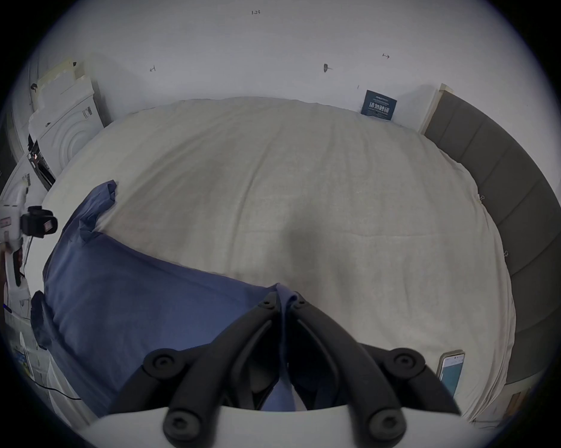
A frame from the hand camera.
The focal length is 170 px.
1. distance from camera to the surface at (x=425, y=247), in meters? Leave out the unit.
0.223
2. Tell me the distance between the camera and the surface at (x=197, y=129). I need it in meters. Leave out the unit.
0.411
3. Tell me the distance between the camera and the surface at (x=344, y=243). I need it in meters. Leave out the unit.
0.226
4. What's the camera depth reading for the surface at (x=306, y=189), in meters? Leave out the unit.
0.279
